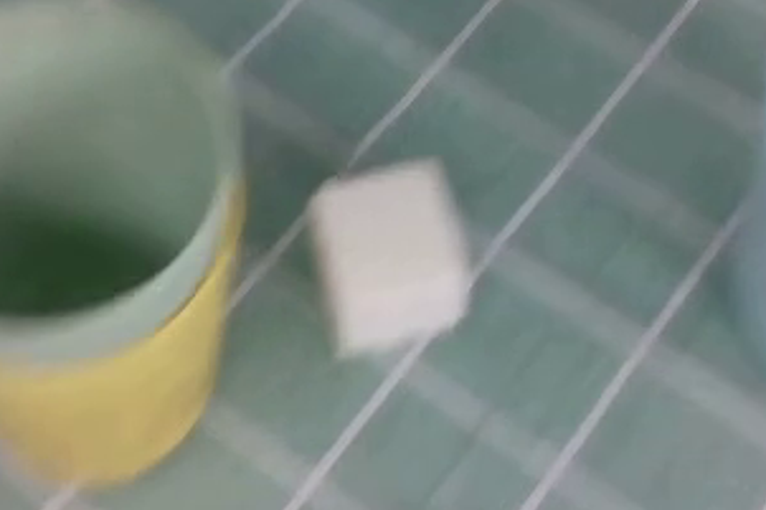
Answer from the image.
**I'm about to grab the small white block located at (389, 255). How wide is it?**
Approximately 4.3 cm

